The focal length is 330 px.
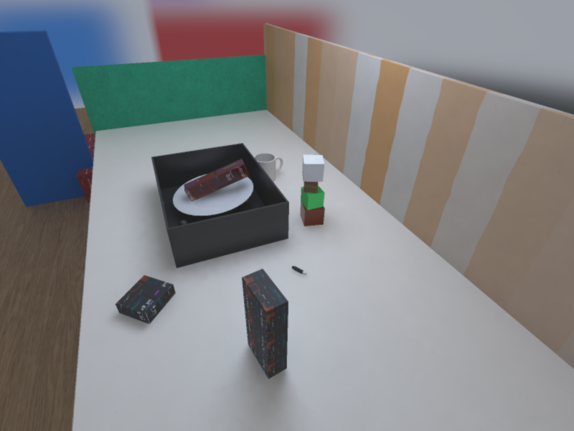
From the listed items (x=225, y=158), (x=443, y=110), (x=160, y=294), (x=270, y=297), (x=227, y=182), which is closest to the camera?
(x=270, y=297)

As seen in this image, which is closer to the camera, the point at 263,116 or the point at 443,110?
the point at 443,110

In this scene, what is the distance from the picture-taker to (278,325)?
51.1 cm

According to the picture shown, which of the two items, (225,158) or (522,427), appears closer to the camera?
(522,427)

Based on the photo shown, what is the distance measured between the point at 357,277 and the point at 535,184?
0.399 m

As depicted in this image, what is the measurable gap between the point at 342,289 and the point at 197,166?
0.648 metres

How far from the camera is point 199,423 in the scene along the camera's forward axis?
526 mm

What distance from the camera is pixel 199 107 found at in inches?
64.53

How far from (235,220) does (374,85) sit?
0.558m

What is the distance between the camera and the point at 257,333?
55.5cm

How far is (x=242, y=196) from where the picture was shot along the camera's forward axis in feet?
3.173

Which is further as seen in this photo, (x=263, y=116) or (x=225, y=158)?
(x=263, y=116)

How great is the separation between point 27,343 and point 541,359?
2056mm

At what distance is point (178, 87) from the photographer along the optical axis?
1.551m

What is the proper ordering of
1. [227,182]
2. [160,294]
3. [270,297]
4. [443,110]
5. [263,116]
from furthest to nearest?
[263,116] > [227,182] > [443,110] > [160,294] > [270,297]

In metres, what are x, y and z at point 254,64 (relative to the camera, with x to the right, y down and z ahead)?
(-0.163, -0.753, 1.635)

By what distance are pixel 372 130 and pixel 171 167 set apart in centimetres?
65.0

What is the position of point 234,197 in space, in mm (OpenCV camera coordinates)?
(-158, -55, 982)

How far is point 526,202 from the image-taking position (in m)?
0.622

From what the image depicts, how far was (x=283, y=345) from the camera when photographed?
1.812 ft

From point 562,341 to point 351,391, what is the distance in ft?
1.363

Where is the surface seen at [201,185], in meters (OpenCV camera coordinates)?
(-0.248, -0.087, 0.957)

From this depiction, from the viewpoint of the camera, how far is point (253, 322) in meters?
0.553
